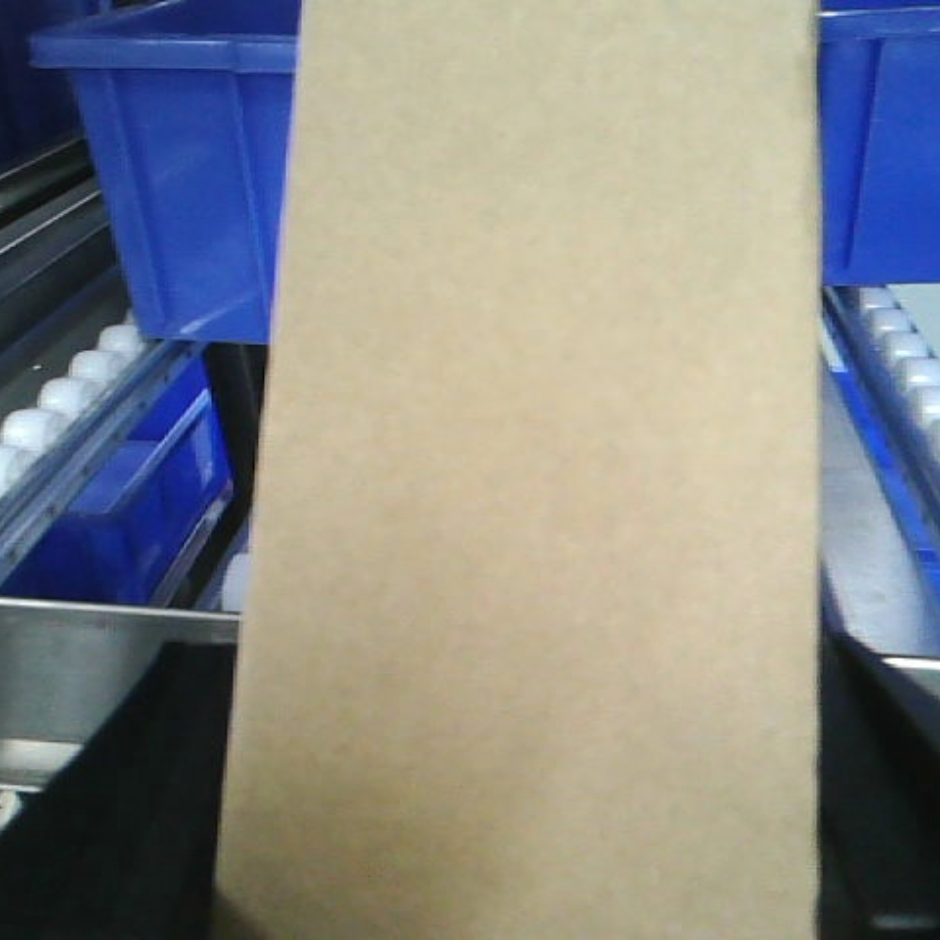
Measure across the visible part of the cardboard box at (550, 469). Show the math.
Physical size ≈ 4.8 cm
Edges: (257, 468), (817, 471)
Size in pixels = sqrt((817 - 257)^2 + (471 - 468)^2) = 560 px
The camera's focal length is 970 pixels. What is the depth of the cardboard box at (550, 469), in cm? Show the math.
Distance = focal length * physical size / size in pixels = 970 * 4.8 / 560 = 8.3 cm
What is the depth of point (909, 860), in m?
0.078
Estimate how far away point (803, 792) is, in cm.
8.1
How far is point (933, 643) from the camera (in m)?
0.355
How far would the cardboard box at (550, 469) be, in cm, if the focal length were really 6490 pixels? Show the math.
Distance = focal length * physical size / size in pixels = 6490 * 4.8 / 560 = 55.6 cm
